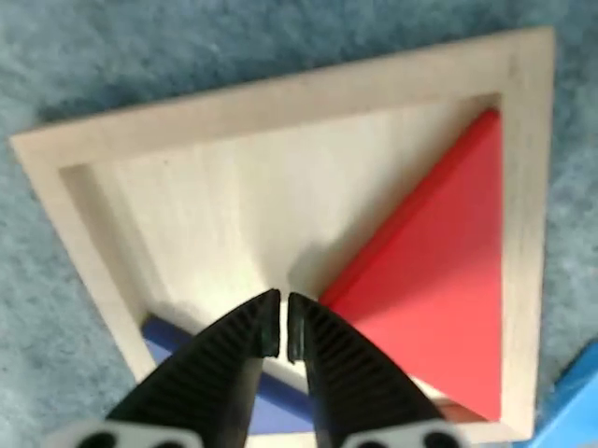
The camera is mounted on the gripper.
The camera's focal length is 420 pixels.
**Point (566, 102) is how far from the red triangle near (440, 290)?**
About 5.2 centimeters.

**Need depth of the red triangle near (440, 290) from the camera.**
Around 10.8 centimeters.

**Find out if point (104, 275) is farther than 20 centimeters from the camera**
No.

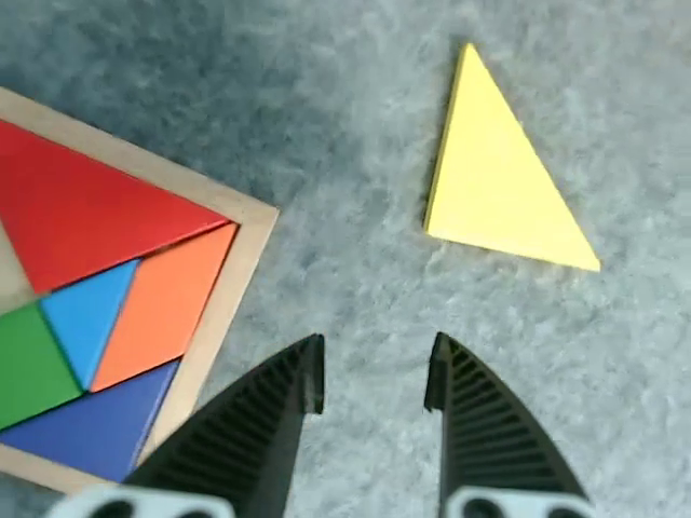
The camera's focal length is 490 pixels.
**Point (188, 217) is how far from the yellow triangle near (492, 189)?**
About 11.0 centimeters.

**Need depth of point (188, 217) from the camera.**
Around 16.7 centimeters.

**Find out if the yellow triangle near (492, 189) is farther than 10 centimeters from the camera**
Yes.

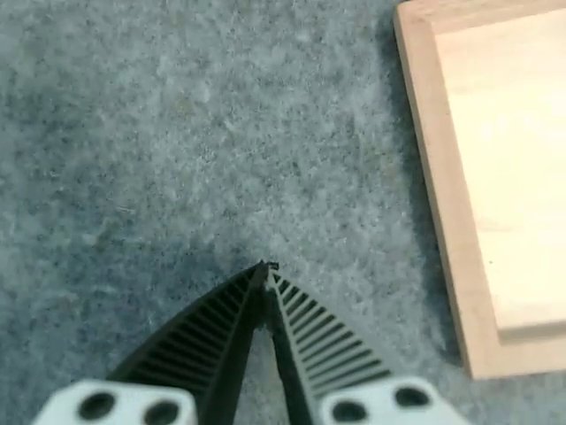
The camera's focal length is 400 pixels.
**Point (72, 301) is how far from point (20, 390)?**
About 3.6 centimeters.

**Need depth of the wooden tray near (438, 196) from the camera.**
Around 12.3 centimeters.

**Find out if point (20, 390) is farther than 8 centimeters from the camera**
Yes.

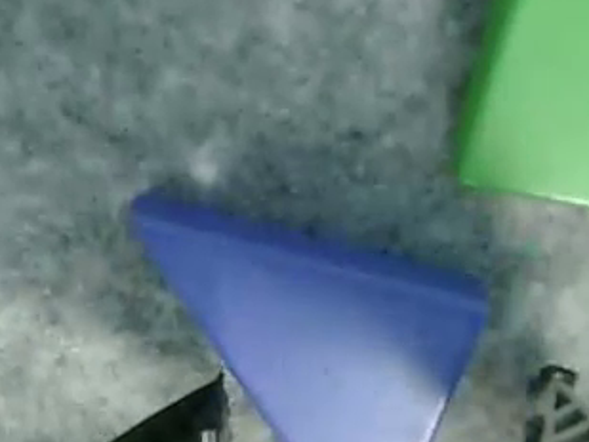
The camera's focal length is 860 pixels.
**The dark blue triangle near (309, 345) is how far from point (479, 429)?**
About 3.4 centimeters.

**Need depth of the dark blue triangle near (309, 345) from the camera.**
Around 11.3 centimeters.

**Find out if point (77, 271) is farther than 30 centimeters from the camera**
No.

